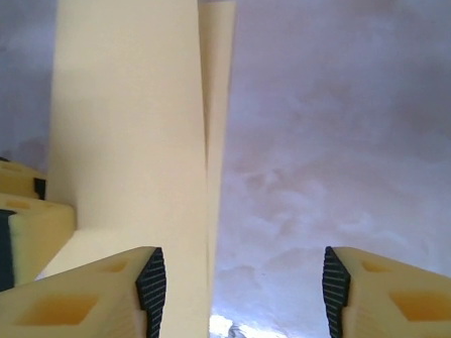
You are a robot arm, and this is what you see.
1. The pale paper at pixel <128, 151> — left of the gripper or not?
Yes
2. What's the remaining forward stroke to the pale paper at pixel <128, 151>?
9.8 centimeters
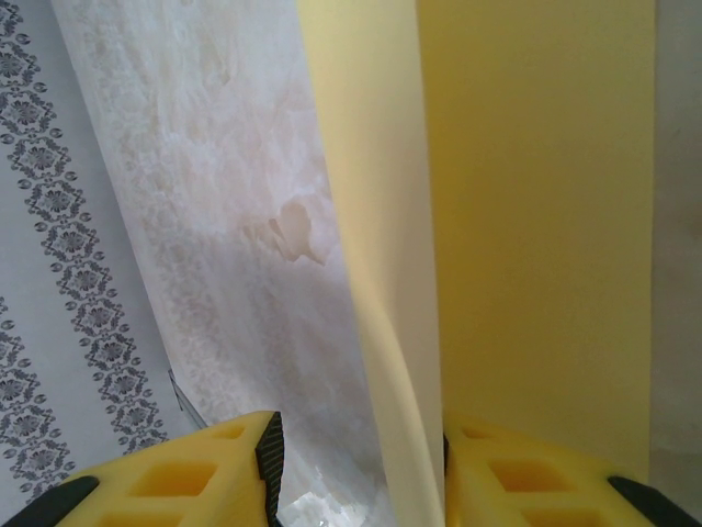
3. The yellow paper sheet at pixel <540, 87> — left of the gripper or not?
No
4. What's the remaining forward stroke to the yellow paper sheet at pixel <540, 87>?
2.0 centimeters
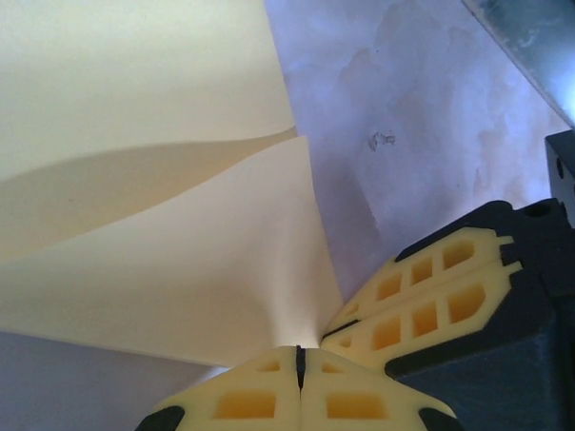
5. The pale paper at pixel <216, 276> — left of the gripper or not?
Yes
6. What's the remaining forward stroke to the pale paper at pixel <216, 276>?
1.5 centimeters
